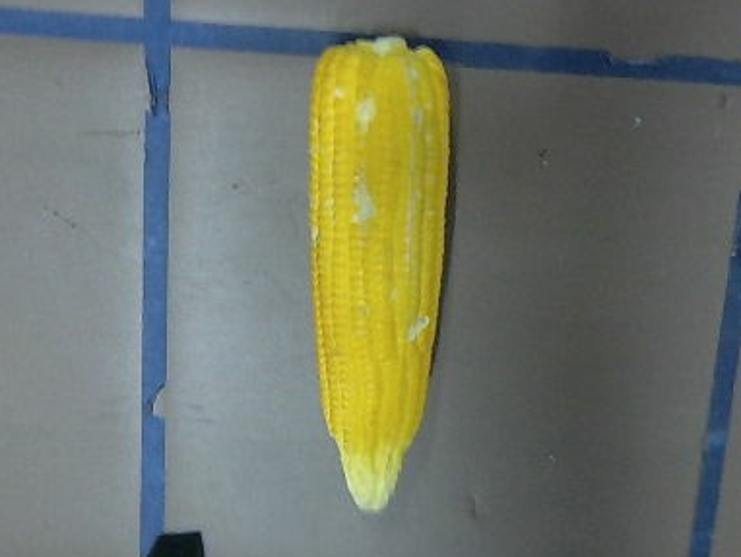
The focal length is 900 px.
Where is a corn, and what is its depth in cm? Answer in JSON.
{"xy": [379, 191], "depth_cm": 29.4}
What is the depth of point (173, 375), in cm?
34.5
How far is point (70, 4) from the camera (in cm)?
31.6
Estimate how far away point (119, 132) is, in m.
0.326
